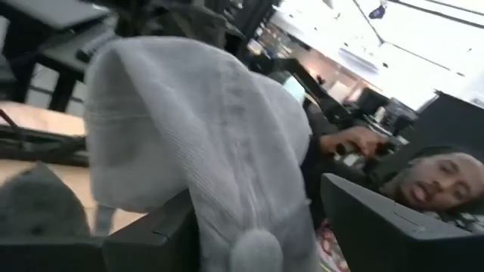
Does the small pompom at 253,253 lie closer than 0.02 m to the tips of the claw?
no
